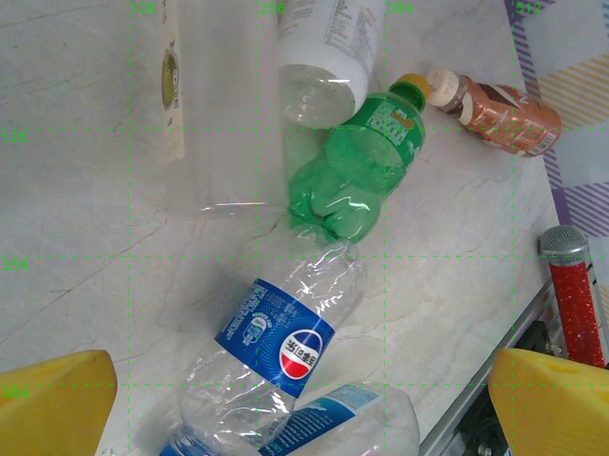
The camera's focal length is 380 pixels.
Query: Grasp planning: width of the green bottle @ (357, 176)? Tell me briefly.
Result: Looks like 0.056 m.
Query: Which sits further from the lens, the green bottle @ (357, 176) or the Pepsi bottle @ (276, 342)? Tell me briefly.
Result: Looks like the green bottle.
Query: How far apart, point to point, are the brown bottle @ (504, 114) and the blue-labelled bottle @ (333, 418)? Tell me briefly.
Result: Looks like 0.318 m.
